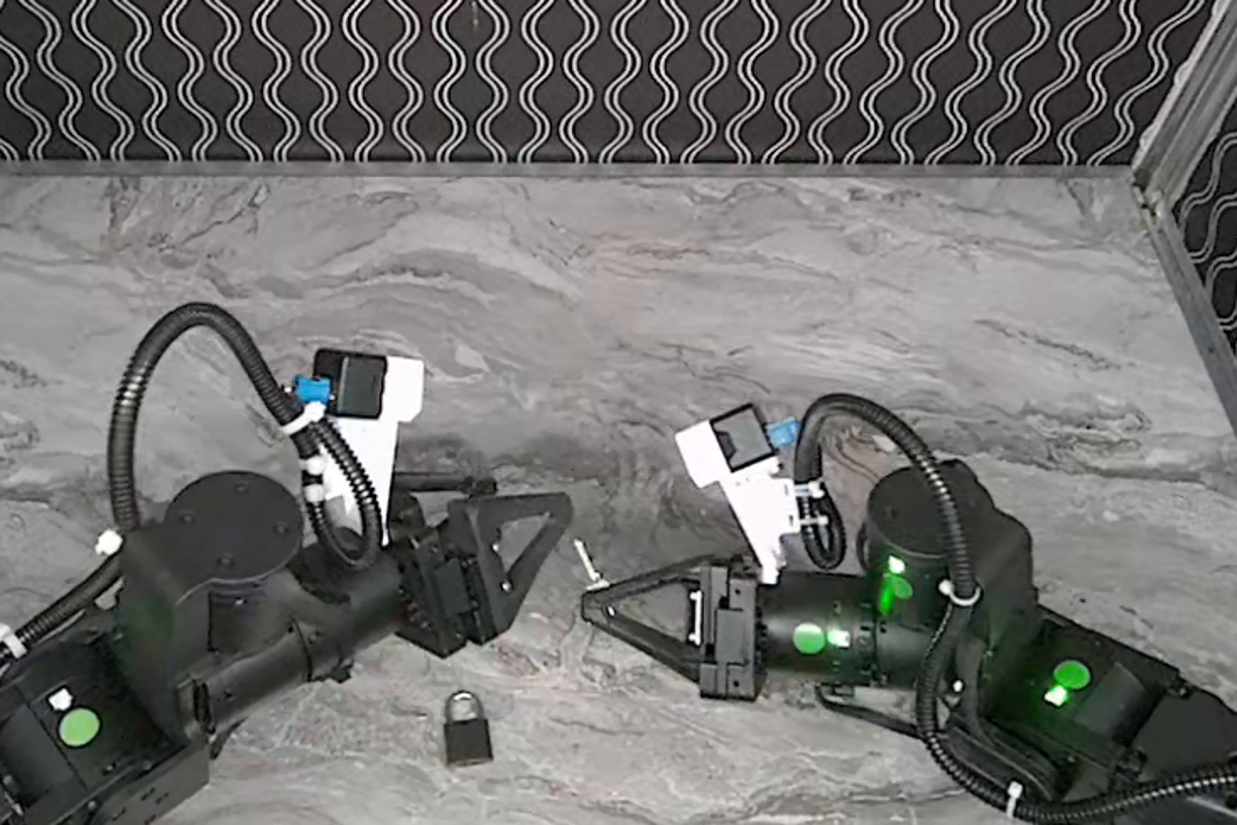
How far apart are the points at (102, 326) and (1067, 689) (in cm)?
82.7
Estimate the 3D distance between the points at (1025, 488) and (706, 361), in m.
0.27
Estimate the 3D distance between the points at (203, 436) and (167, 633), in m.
0.55
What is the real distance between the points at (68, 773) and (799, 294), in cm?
79.5
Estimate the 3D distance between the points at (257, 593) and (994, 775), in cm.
34.7
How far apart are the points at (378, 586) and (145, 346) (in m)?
0.18
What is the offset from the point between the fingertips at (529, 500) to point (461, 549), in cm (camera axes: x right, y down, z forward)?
-3.4, 1.2, -7.6
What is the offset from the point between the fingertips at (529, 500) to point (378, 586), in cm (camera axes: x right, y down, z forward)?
-7.3, 2.8, -8.2
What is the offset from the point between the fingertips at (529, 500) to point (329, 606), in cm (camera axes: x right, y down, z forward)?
-9.4, 3.4, -9.8
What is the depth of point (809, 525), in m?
0.66
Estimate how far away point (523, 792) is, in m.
0.86
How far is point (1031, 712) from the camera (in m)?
0.57
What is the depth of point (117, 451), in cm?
48.7
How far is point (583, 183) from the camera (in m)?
1.22
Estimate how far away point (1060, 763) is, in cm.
55.0
